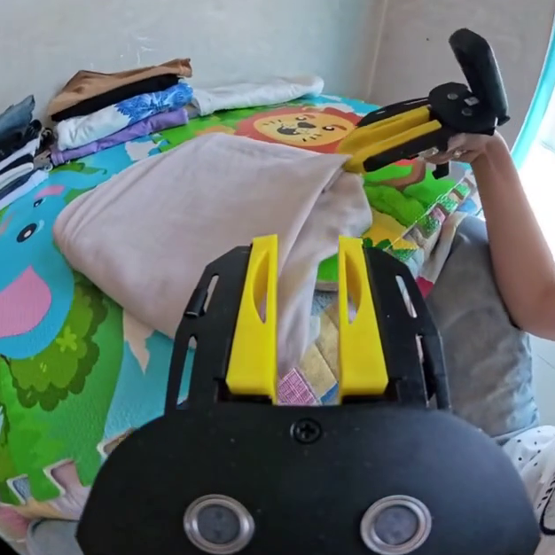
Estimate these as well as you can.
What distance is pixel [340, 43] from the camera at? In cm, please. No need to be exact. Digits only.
100
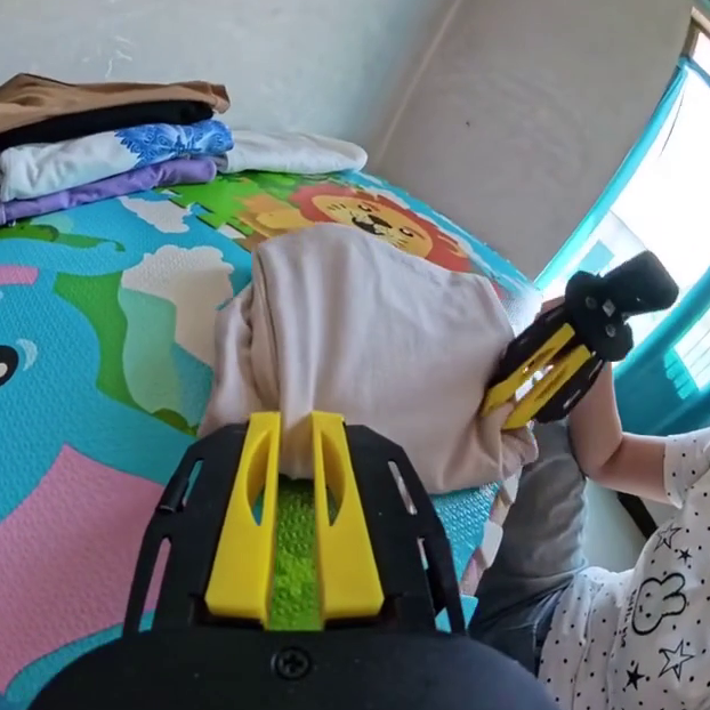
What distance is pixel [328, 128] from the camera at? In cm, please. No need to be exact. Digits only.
124
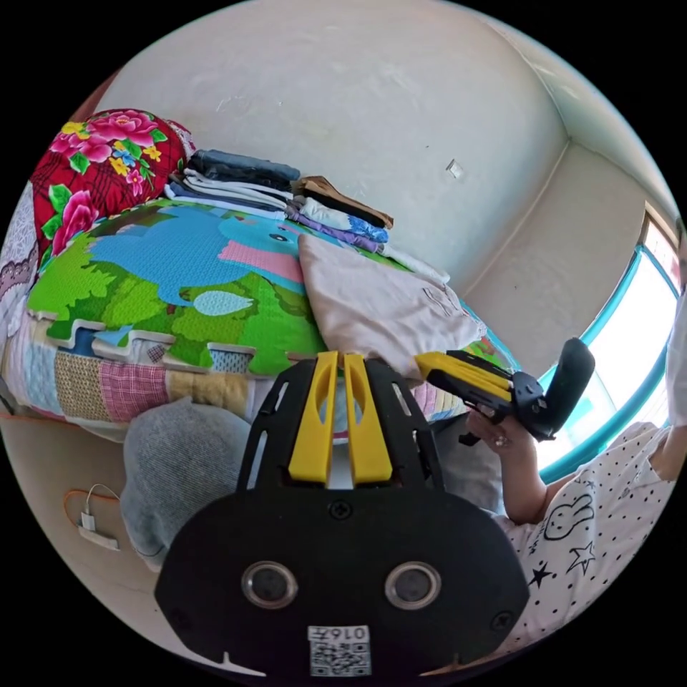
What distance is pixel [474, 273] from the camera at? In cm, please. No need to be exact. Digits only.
166
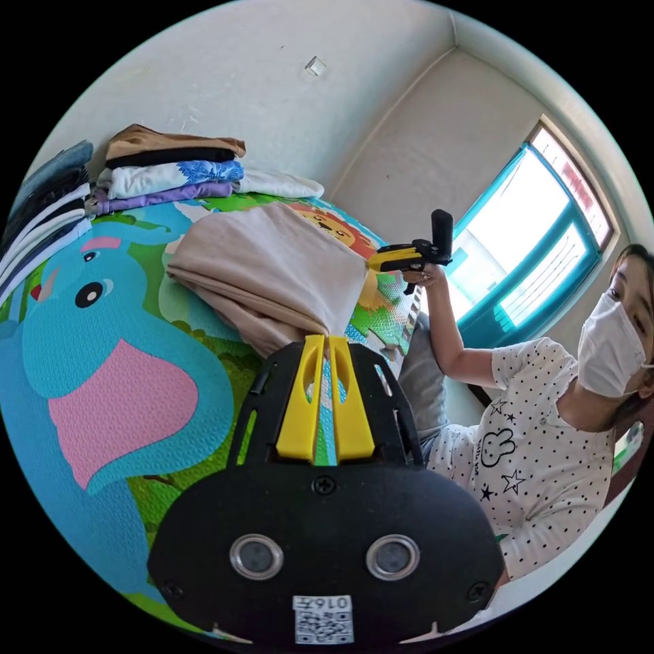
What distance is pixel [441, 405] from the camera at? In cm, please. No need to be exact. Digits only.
47
